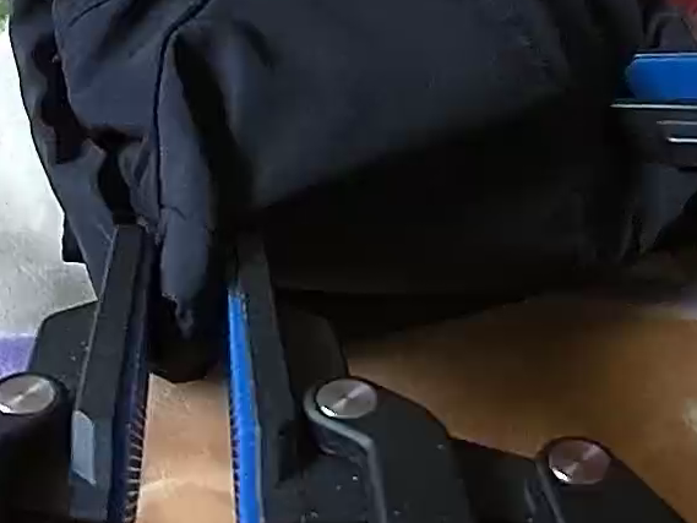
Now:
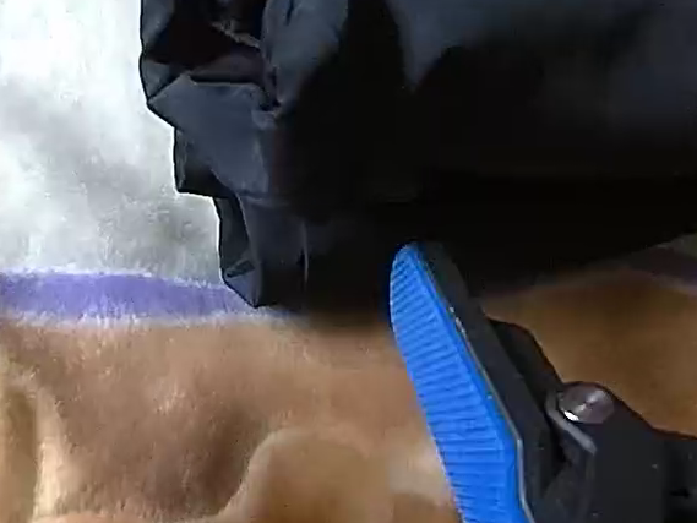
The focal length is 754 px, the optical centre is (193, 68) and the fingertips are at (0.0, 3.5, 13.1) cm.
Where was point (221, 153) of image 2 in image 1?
[83, 230]
